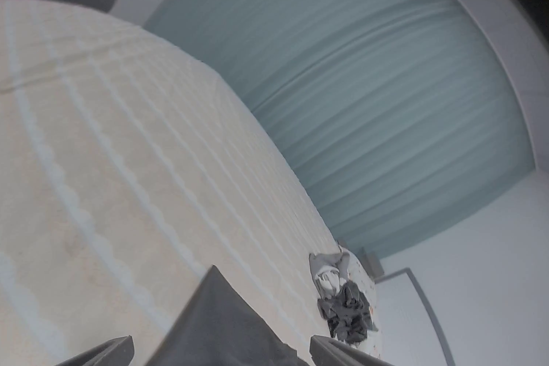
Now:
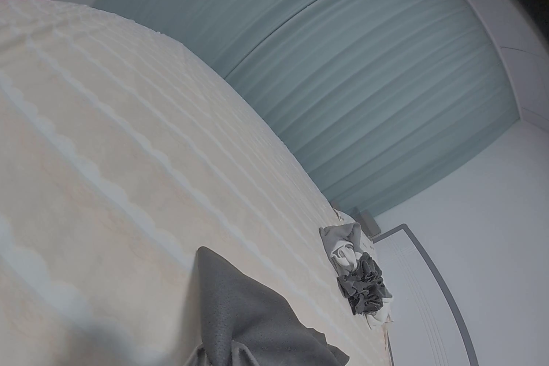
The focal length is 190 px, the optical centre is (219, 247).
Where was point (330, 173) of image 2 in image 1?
[341, 211]
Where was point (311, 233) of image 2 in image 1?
[297, 255]
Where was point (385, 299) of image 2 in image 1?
[370, 332]
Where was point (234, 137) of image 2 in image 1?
[238, 161]
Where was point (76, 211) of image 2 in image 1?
[104, 179]
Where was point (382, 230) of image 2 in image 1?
[386, 272]
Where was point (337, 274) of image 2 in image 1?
[319, 296]
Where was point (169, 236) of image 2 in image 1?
[157, 209]
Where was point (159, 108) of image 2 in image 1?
[176, 129]
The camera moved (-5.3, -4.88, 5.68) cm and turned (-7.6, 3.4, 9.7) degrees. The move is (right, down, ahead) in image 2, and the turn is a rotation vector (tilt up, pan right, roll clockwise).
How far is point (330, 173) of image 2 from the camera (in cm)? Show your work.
In image 1: (341, 211)
Lens distortion: too large to triangulate
Estimated depth ~ 136.6 cm
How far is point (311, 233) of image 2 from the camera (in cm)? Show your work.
In image 1: (297, 255)
Lens distortion: too large to triangulate
Estimated depth ~ 44.4 cm
